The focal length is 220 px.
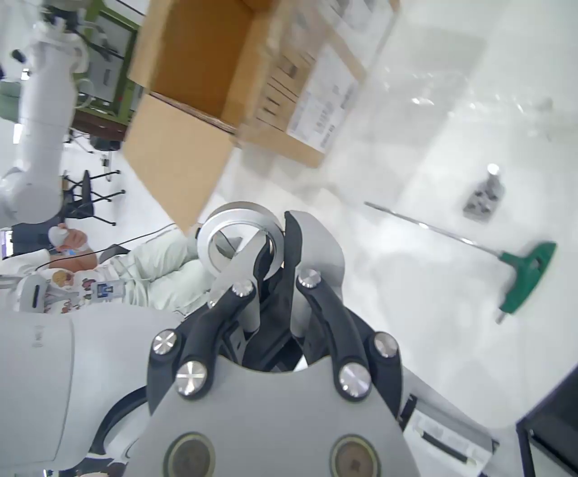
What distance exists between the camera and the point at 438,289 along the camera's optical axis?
23.9cm

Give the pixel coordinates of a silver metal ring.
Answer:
(235,240)

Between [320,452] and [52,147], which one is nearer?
[320,452]

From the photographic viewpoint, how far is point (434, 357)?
0.786 ft

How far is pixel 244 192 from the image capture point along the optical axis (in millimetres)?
450

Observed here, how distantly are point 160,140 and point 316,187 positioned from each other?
243 mm

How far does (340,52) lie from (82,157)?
4.285 m

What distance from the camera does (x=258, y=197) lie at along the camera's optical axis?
1.400 feet

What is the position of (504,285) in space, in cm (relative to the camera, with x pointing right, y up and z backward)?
(22.9, -5.9, -20.0)

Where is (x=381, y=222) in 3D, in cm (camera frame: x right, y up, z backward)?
(13.1, 0.8, -28.1)

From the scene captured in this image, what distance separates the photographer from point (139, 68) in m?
0.403

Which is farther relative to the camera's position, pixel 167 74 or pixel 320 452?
pixel 167 74

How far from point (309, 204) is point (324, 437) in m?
0.319

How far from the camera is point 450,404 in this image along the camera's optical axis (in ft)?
0.743

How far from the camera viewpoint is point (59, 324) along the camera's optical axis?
0.944 ft

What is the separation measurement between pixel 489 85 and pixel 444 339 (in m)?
0.285

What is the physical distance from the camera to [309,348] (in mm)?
80

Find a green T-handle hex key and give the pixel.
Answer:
(528,280)

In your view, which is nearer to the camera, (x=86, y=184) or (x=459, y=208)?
(x=459, y=208)
